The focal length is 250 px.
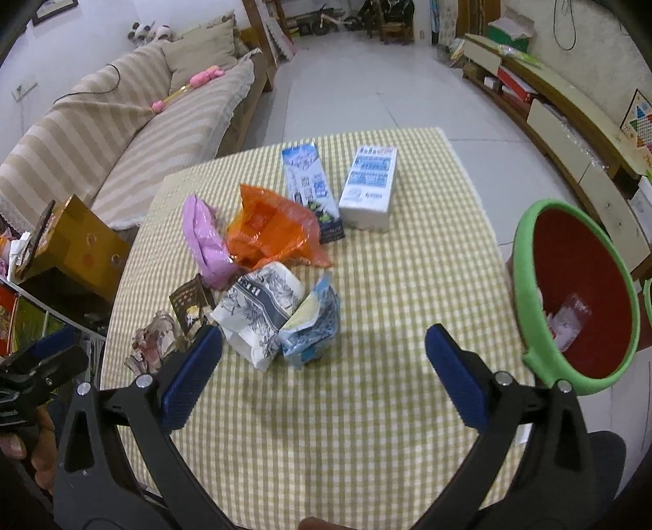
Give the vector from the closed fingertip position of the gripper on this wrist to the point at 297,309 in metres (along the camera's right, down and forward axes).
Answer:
(-0.024, 0.009, 0.082)

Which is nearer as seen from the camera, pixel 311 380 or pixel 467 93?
pixel 311 380

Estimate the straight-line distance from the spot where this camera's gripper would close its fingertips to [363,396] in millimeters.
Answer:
112

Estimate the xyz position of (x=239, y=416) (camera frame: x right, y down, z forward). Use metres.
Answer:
(-0.082, 0.154, 0.196)

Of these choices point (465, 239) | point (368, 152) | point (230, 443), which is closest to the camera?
point (230, 443)

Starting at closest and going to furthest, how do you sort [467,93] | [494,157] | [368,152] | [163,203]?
[368,152] → [163,203] → [494,157] → [467,93]

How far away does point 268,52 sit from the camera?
1687 mm

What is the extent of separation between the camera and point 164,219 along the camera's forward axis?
1.192 feet

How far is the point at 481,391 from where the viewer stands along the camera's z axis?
6.0cm

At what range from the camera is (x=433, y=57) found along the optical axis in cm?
171.1

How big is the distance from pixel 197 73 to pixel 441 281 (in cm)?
162.6

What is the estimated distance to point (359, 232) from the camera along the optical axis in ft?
0.920

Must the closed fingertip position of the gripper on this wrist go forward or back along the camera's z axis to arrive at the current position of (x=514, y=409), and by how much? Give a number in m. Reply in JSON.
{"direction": "back", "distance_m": 0.081}

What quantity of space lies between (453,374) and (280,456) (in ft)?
0.613

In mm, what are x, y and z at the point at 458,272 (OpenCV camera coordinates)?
(139, 17, 234)

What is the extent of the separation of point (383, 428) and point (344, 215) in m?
0.214

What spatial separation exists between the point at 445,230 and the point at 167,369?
0.922 ft

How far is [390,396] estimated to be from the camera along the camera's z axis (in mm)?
188

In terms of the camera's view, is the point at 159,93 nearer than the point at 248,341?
No

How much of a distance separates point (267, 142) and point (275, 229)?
1.159 meters

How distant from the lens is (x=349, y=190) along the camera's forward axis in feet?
0.866

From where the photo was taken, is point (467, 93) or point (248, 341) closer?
point (248, 341)

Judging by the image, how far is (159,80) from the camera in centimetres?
97.5

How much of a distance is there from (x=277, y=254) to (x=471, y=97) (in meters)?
1.777

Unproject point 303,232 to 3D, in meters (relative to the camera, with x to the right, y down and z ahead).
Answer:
(-0.020, -0.023, 0.238)

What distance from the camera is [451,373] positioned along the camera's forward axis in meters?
0.082

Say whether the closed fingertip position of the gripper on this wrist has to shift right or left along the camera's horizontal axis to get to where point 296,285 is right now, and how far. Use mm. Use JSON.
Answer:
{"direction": "left", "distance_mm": 25}
